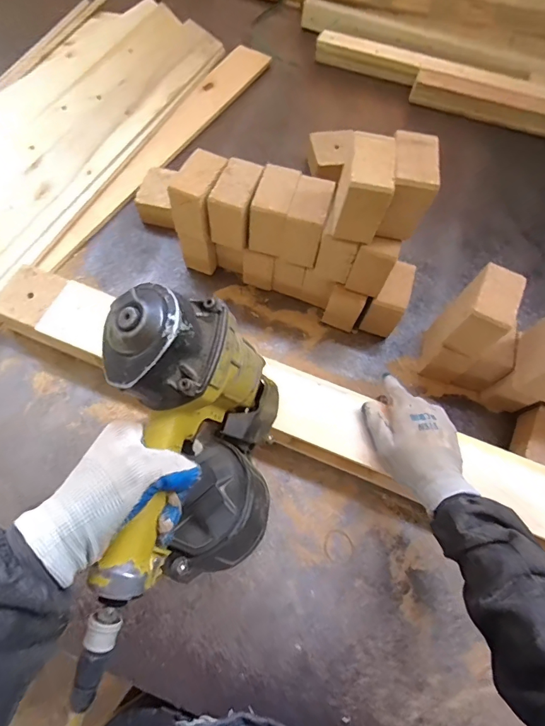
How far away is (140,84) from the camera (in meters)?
0.84

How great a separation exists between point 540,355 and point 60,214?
2.542ft

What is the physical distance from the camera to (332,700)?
490mm

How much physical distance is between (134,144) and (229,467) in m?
0.70

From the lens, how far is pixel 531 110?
0.92m

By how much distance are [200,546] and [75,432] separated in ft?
1.03

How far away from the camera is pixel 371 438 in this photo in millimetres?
531

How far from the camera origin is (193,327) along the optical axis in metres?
0.32

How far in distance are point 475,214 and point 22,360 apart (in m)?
0.84

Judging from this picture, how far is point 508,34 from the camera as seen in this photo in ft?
3.31

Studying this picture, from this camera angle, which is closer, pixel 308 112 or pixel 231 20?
pixel 308 112

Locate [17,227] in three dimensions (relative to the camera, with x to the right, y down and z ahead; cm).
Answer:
(-42.8, -22.8, 68.9)

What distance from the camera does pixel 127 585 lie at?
1.053 ft

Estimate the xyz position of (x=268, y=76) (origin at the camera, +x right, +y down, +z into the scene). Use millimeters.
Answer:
(-9, -660, 946)

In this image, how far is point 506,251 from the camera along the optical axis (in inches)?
30.20

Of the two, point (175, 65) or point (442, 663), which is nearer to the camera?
point (442, 663)

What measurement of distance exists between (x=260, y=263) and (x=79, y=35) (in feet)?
2.31

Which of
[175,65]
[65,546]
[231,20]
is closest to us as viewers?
[65,546]

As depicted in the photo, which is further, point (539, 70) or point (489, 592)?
point (539, 70)

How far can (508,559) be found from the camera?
37.7 cm

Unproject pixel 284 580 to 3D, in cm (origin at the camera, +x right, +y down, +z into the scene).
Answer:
(1.6, 28.5, 53.8)

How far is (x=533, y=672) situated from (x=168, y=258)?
709mm

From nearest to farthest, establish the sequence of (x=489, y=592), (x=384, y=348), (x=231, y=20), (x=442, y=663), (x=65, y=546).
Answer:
(x=65, y=546) < (x=489, y=592) < (x=442, y=663) < (x=384, y=348) < (x=231, y=20)
